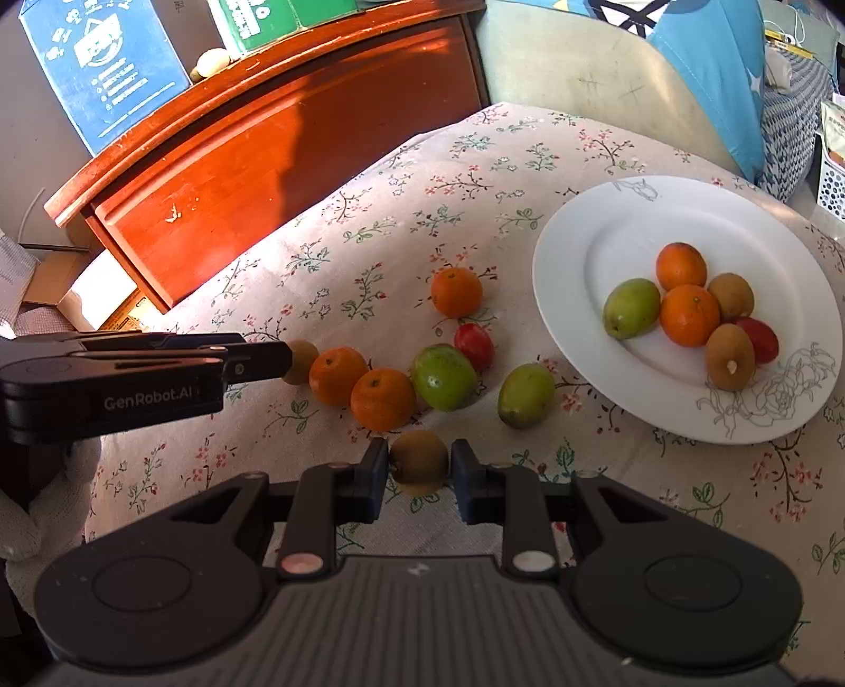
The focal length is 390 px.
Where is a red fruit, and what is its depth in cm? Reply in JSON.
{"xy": [473, 342], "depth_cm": 19.8}
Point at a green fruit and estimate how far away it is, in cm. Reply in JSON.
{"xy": [526, 395], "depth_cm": 16.8}
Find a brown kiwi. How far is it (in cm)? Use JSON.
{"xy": [729, 354], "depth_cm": 13.6}
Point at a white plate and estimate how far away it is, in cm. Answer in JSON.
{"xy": [608, 234], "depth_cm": 22.6}
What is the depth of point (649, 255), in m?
0.208
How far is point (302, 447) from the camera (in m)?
0.205
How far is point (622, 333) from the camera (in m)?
0.173
